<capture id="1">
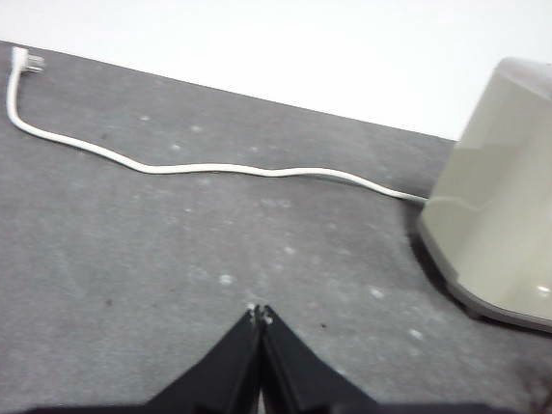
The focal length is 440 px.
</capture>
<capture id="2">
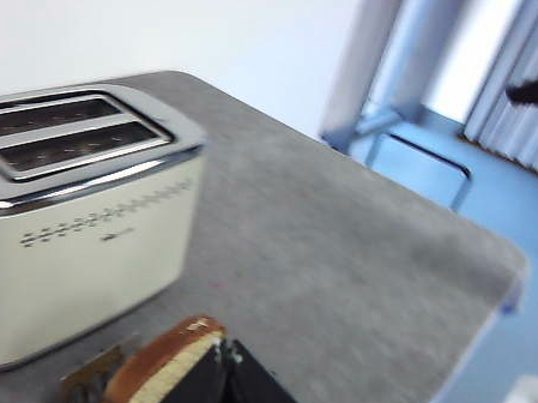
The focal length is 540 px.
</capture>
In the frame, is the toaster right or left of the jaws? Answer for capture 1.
right

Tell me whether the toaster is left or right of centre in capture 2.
left

